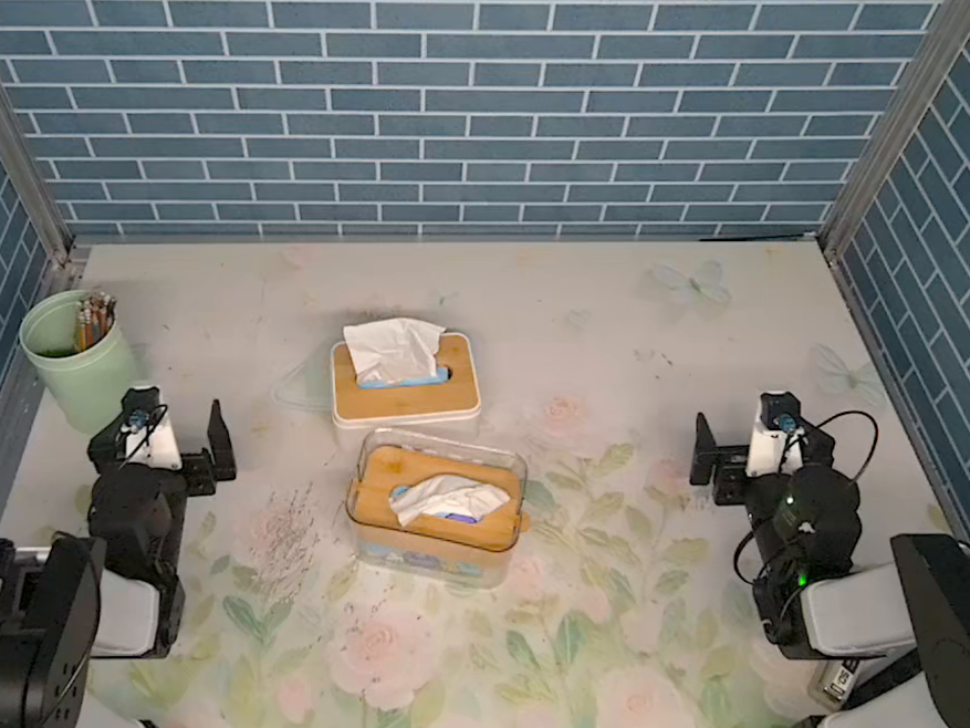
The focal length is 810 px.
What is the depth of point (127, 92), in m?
1.070
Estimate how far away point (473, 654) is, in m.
0.851
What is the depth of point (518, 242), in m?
1.266
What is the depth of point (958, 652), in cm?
47.3
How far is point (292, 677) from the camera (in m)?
0.838
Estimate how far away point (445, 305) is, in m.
1.154
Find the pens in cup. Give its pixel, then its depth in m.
(93, 315), 0.906 m
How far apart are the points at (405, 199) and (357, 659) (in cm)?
64.5
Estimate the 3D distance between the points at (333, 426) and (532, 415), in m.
0.255
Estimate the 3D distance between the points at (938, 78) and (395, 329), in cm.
75.9
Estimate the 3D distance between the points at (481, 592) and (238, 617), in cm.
26.4
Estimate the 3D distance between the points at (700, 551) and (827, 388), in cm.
31.6
